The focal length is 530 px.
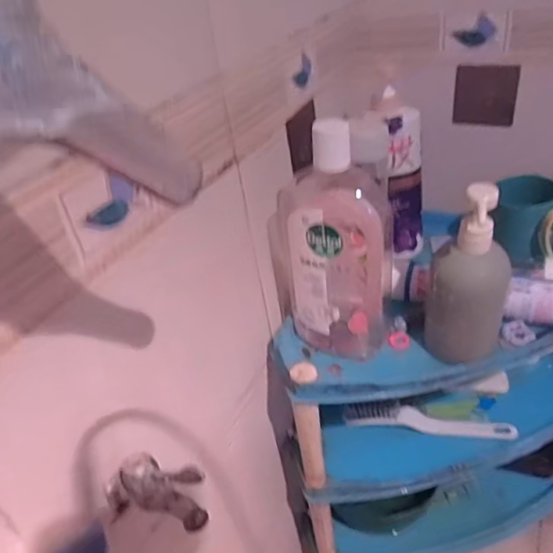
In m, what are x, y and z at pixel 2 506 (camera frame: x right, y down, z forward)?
(-0.170, 0.144, 0.339)

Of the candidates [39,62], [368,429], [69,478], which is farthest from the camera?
[368,429]

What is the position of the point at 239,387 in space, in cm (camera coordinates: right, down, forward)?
(-4.1, 12.4, 59.5)

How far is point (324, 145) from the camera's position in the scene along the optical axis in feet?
1.575

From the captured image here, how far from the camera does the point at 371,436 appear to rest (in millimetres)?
737

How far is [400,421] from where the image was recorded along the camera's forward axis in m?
0.724

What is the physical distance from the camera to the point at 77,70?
177mm

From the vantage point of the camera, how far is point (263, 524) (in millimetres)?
703

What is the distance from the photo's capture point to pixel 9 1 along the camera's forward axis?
0.157m

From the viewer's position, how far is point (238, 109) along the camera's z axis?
1.665 feet

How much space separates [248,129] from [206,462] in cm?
34.1

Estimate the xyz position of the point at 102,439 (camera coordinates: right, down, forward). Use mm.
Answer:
(-133, 126, 415)

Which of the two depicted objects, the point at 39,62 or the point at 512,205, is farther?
the point at 512,205

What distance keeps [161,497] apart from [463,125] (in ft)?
1.952

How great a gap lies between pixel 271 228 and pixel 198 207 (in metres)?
0.140

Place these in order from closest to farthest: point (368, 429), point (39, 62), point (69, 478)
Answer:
point (39, 62) < point (69, 478) < point (368, 429)

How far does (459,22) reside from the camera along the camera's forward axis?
795mm

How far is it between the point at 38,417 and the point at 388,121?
483 millimetres

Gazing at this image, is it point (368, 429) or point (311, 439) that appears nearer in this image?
point (311, 439)

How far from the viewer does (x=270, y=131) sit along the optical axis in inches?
22.41

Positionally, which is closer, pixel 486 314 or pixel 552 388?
pixel 486 314

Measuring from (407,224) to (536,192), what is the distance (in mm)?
163

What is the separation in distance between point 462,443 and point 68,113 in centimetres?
68.2
